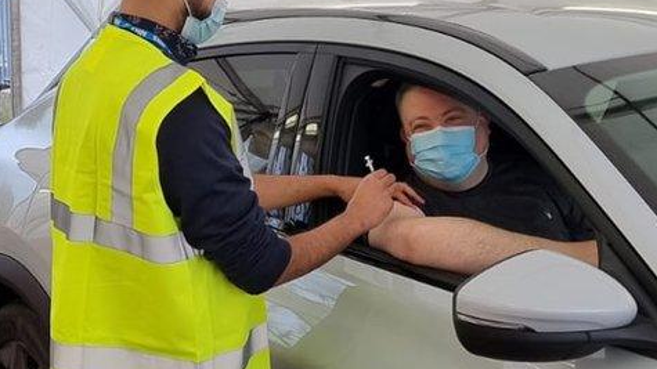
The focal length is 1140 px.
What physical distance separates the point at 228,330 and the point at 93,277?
27 centimetres

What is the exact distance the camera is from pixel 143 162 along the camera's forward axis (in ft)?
6.73

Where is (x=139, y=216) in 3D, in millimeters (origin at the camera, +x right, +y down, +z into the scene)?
(-339, 56, 2077)

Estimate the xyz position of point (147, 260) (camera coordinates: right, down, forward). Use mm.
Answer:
(-325, 136, 2087)

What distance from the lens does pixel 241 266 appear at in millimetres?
2076

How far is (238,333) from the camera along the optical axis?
2172mm

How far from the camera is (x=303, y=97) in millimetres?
2605

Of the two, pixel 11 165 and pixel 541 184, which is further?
pixel 11 165

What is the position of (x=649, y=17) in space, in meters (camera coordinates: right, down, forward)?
(0.71, -0.37, 2.47)

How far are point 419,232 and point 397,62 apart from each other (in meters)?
0.36

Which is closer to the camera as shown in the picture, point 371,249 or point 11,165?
point 371,249

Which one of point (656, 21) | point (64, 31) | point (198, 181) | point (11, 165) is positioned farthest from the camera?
point (64, 31)

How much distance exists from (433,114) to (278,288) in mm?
511

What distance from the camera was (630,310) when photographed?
1.71 metres

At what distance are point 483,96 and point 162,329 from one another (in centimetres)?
74

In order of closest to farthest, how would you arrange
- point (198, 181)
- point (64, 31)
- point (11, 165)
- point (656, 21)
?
point (198, 181) < point (656, 21) < point (11, 165) < point (64, 31)

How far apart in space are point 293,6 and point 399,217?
827mm

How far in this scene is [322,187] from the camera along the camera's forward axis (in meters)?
2.45

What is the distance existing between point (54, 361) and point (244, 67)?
91 cm

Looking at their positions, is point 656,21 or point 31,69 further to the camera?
point 31,69

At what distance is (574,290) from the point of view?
5.63ft

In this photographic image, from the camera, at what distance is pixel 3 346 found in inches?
134

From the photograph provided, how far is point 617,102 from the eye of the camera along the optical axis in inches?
81.5
